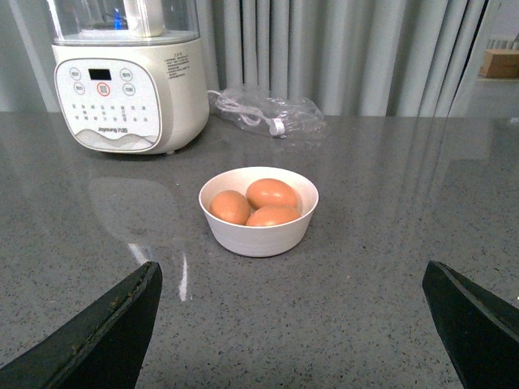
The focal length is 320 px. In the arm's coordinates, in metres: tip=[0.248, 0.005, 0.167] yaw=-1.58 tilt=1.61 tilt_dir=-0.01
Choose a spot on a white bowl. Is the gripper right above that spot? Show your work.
White bowl: pixel (259, 235)
Going straight down, the gripper lands: below the image
Gap right in the image ≈ -0.012 m
Gap up in the image ≈ 0.157 m
Image right, in the arm's axes = (cos(yaw), sin(yaw)) = (cos(-1.58), sin(-1.58)) = (-0.009, -1.000)
Image up, in the arm's axes = (-sin(yaw), cos(yaw)) = (1.000, -0.009)
Move = gap right × image right + gap up × image up = -0.012 × (-0.009, -1.000) + 0.157 × (1.000, -0.009) = (0.157, 0.011) m
Target = tip + move = (0.248, 0.005) + (0.157, 0.011) = (0.405, 0.016) m
Distance to move = √(0.157² + 0.011²) = 0.157 m
Lined up (within 0.02 m)? 0.157 ≥ 0.02, so no
